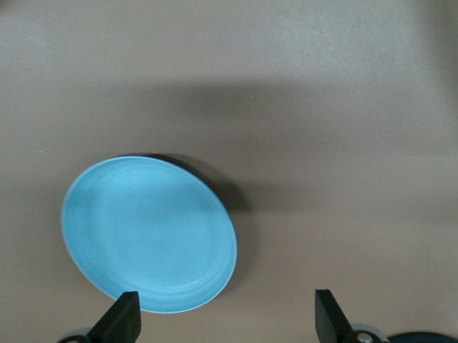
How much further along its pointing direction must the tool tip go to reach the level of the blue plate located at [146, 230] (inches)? 7.4
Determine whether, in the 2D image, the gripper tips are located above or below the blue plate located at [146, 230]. Below.
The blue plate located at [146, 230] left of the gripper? Yes.
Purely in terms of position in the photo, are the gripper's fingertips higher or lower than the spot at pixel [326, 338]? Higher.
